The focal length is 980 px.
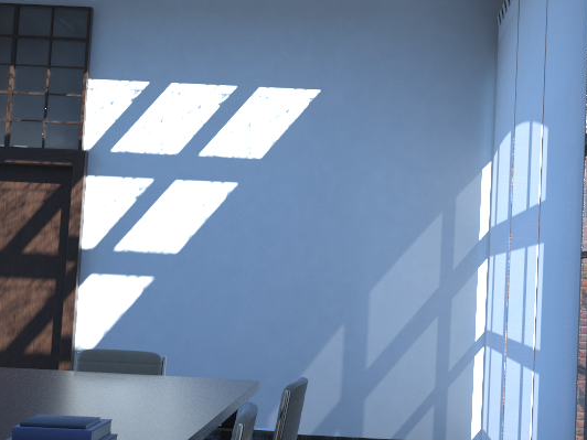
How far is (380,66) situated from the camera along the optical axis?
8.54 metres

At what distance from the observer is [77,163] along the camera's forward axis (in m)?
8.62

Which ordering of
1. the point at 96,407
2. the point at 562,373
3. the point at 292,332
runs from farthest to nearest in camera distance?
the point at 292,332 > the point at 562,373 > the point at 96,407

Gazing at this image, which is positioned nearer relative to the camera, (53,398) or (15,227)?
(53,398)

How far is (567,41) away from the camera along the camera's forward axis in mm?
5091

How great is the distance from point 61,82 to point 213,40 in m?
1.37

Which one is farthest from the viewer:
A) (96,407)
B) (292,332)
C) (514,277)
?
(292,332)

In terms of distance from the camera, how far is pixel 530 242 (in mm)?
6049

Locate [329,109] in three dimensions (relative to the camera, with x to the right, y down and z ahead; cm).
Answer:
(32, -97, 855)

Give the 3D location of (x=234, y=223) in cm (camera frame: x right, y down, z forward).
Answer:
(-51, 3, 855)

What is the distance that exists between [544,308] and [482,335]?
294 centimetres

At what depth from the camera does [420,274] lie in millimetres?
8384

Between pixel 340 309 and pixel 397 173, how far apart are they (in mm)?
1277

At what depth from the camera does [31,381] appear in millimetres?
5211

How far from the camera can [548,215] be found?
5.41 meters

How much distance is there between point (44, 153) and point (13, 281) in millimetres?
1151

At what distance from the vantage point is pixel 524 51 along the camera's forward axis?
6.70 metres

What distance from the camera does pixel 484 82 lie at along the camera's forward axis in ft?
27.7

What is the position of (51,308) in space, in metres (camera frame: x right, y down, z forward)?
(-2.10, 0.77, 8.70)

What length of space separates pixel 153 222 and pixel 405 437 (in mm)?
2853

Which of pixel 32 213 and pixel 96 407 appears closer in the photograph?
pixel 96 407

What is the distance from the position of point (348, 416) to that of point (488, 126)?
278cm

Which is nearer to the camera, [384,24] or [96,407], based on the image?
[96,407]
